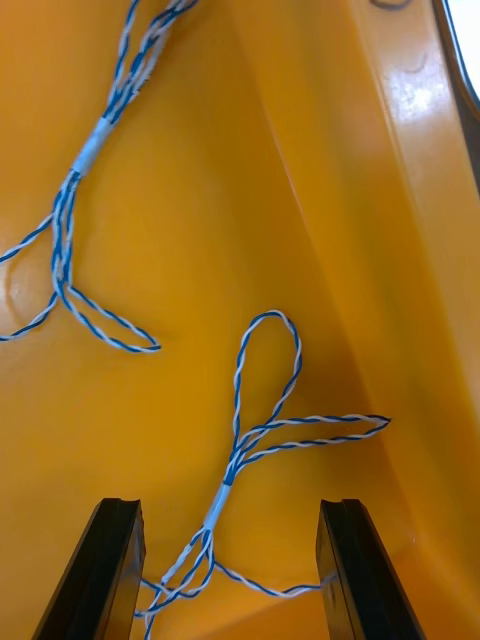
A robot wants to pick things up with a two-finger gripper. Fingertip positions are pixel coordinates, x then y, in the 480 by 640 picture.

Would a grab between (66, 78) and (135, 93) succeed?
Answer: No

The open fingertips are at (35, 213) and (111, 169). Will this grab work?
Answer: No

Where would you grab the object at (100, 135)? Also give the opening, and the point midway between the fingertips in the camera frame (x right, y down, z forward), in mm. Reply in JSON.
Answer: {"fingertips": [[30, 176], [116, 206]], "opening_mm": 30, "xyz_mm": [-54, -44, 135]}

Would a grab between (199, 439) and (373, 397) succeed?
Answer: No

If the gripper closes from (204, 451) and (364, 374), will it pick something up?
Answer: No

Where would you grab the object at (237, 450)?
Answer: [[280, 461], [287, 375]]

